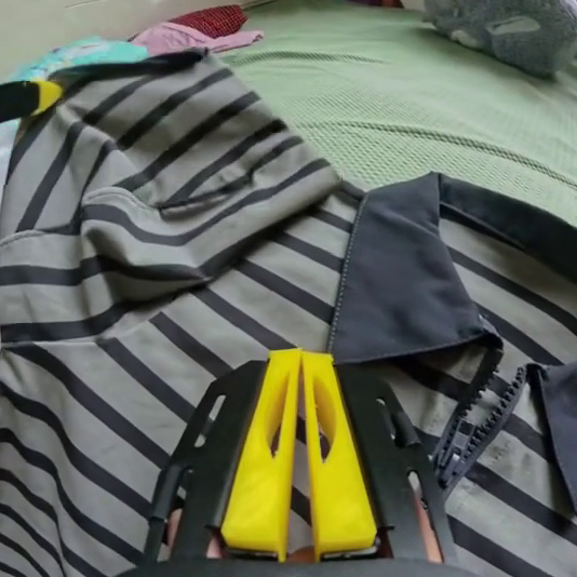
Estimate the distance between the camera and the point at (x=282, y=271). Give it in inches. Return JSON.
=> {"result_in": 8.2}
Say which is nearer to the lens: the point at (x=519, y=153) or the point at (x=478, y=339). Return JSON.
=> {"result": "point at (x=478, y=339)"}
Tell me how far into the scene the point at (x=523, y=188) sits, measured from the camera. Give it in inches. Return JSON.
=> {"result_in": 9.2}
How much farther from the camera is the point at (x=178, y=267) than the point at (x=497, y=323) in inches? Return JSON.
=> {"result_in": 1.6}
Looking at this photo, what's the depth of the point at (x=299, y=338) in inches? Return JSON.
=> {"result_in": 7.2}
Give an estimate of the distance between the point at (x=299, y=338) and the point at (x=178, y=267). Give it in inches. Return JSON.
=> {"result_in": 3.8}
